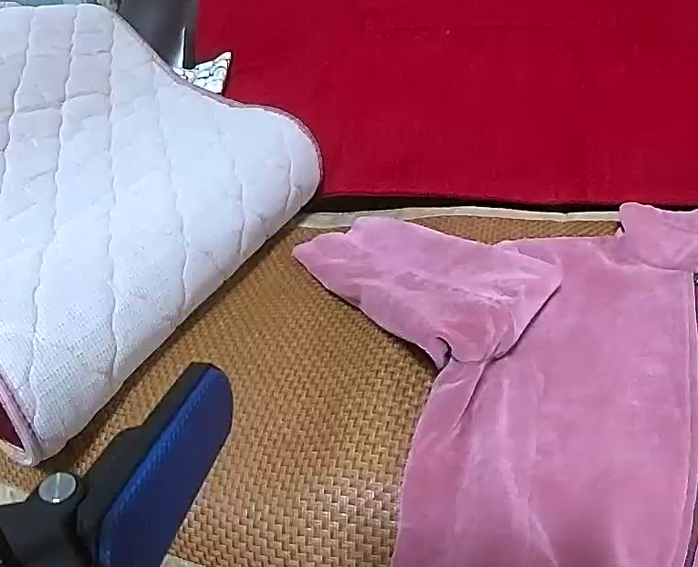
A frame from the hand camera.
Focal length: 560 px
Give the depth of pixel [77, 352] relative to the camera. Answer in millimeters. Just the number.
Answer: 515
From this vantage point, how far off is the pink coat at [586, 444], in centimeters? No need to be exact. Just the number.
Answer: 40
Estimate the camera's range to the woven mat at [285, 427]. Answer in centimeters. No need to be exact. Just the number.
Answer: 51
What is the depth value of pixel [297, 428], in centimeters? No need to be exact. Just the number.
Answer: 50
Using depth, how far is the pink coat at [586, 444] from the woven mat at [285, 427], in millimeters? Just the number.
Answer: 266
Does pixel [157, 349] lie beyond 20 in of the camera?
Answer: yes
